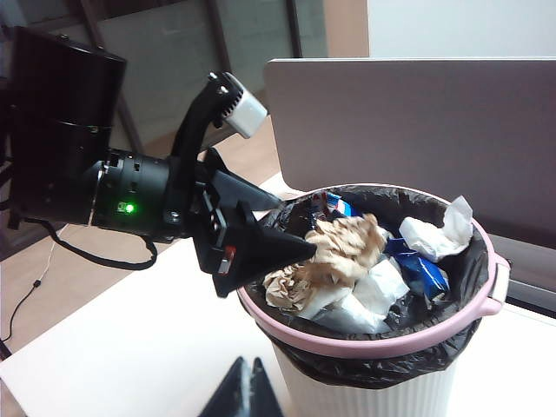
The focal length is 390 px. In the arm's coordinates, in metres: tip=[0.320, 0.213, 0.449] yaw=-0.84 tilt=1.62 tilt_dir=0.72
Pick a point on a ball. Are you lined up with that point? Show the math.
Ball: at (334, 256)
Spot straight below the gripper: below the picture
Gap right in the picture ≈ 0.024 m
Gap up in the picture ≈ 0.212 m
Picture right, in the arm's axes = (cos(yaw), sin(yaw)) = (cos(-0.84), sin(-0.84)) = (0.667, -0.745)
Picture up, in the arm's axes = (-sin(yaw), cos(yaw)) = (0.745, 0.667)
Move = gap right × picture right + gap up × picture up = 0.024 × (0.667, -0.745) + 0.212 × (0.745, 0.667) = (0.174, 0.124) m
Target = tip + move = (0.320, 0.213) + (0.174, 0.124) = (0.494, 0.337) m
Length of the move = √(0.174² + 0.124²) = 0.214 m
Lined up (within 0.02 m)? 0.214 ≥ 0.02, so no
